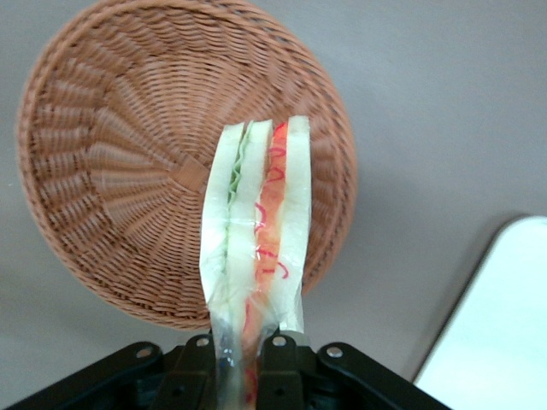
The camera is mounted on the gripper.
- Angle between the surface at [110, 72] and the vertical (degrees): 36
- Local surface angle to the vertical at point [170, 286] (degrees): 34
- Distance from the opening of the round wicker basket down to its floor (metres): 0.045
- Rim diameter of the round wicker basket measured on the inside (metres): 0.270
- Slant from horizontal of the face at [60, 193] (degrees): 61
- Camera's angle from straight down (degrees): 17
